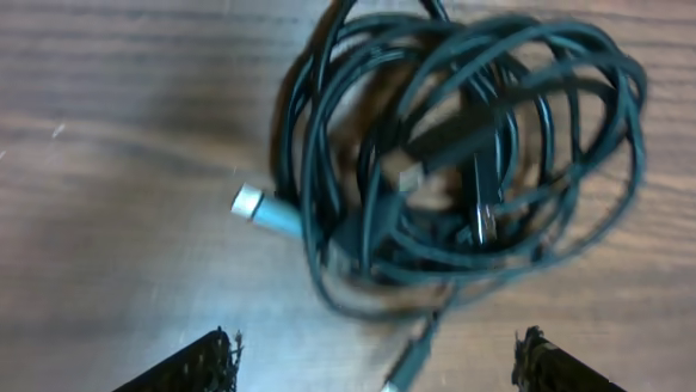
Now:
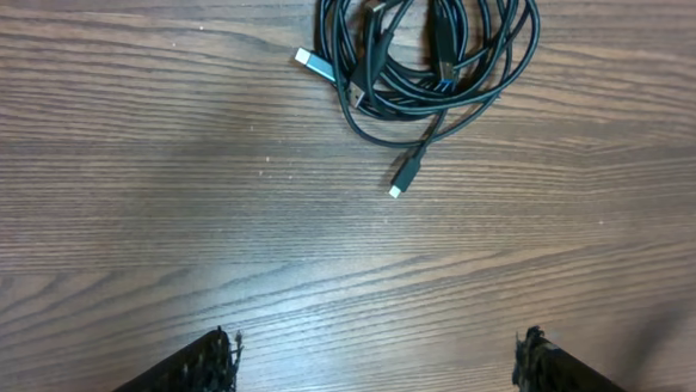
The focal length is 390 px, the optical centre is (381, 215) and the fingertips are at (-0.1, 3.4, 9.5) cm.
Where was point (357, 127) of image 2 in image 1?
[336, 302]
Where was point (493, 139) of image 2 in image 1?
[529, 295]
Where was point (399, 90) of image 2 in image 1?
[408, 247]
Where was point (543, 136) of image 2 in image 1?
[594, 290]
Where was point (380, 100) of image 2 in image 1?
[377, 272]
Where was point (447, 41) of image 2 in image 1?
[489, 172]
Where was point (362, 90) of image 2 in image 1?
[352, 258]
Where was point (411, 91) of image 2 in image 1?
[424, 248]
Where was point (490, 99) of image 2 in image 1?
[540, 258]
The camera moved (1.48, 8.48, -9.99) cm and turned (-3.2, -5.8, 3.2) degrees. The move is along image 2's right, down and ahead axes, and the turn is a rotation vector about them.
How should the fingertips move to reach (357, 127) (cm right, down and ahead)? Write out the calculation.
In image 1: (336, 302)
Lens distortion: small
With the camera's turn undone = (336, 302) rotated by (3.2, 5.8, -3.2) degrees = (380, 280)
Disparity in y = 280 - 127 = 153 px
Pixels from centre = 280 - 215 = 65 px
Depth = (focal length * move down - pixels from centre * move ahead) / disparity = (390 * 8.48 - 65 * (-9.99)) / 153 = (3307.2 - (-649.35)) / 153 = 3956.55 / 153 = 25.9 cm
Right of the camera = (x - centre x) * depth / focal length = (357 - 381) * 25.9 / 390 = -1.6 cm
Down from the camera = (y - centre y) * depth / focal length = (127 - 215) * 25.9 / 390 = -5.8 cm
From the fingertips = (right, down, depth) - fingertips = (-1.6, -5.8, 25.9) - (-0.1, 3.4, 9.5) = (-1.5, -9.2, 16.4) cm
Would closing now pinch that exact spot? no
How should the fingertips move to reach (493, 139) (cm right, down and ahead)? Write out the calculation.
In image 1: (529, 295)
Lens distortion: small
With the camera's turn undone = (529, 295) rotated by (3.2, 5.8, -3.2) degrees = (578, 266)
Disparity in y = 266 - 139 = 127 px
Pixels from centre = 266 - 215 = 51 px
Depth = (focal length * move down - pixels from centre * move ahead) / disparity = (390 * 8.48 - 51 * (-9.99)) / 127 = (3307.2 - (-509.49)) / 127 = 3816.69 / 127 = 30.1 cm
Right of the camera = (x - centre x) * depth / focal length = (493 - 381) * 30.1 / 390 = 8.6 cm
Down from the camera = (y - centre y) * depth / focal length = (139 - 215) * 30.1 / 390 = -5.9 cm
From the fingertips = (right, down, depth) - fingertips = (8.6, -5.9, 30.1) - (-0.1, 3.4, 9.5) = (8.7, -9.3, 20.6) cm
Would closing now pinch that exact spot? no
